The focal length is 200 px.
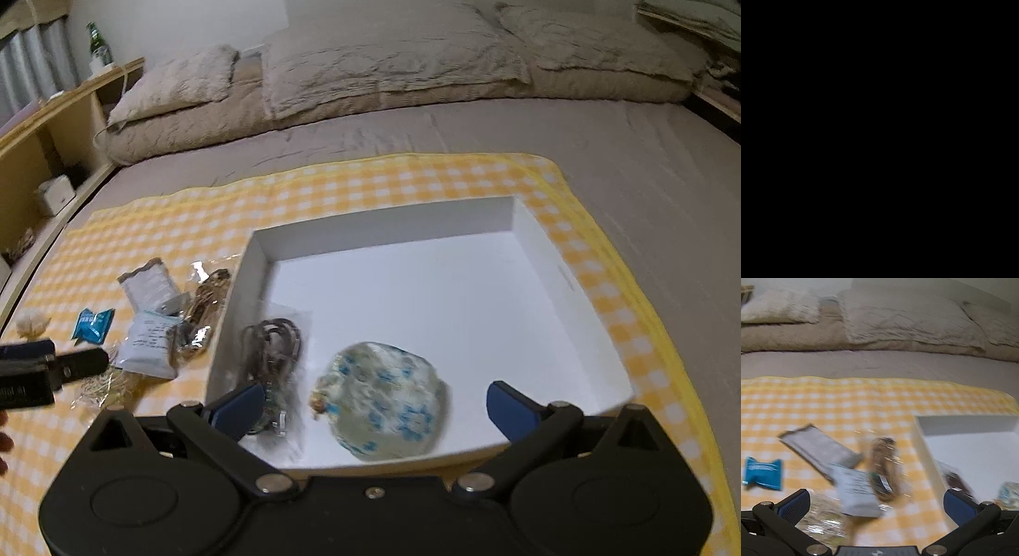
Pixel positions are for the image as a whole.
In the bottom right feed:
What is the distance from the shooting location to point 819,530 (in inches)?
7.86

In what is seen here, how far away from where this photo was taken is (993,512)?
0.073m

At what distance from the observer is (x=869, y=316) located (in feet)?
2.587

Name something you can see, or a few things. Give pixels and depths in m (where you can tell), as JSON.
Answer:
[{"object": "bagged tan cord", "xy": [885, 463]}, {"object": "yellow checked cloth", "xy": [769, 414], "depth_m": 0.405}, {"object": "blue packet", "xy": [762, 473], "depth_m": 0.263}, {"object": "grey packet", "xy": [820, 449], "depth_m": 0.327}, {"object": "white packet", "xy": [855, 493], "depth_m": 0.251}, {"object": "bagged pale cord", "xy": [823, 514]}]

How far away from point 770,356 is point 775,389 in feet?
0.969

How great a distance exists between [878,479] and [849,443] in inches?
4.11

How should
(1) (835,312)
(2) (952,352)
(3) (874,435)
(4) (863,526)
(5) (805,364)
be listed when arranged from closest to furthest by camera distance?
(4) (863,526)
(3) (874,435)
(5) (805,364)
(1) (835,312)
(2) (952,352)

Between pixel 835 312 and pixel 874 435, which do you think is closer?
pixel 874 435

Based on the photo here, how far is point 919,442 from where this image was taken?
0.345m

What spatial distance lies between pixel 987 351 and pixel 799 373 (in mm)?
916

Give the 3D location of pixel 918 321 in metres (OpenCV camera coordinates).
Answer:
(0.177, -0.444, 0.847)

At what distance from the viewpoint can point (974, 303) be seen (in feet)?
3.726

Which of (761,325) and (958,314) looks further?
(958,314)

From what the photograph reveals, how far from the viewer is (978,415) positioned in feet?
1.350

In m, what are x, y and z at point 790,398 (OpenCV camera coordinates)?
(-0.220, -0.049, 0.463)

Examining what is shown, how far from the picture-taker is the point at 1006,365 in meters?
0.935

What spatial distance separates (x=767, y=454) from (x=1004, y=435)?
52.9 cm

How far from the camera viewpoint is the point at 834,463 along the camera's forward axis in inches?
12.12
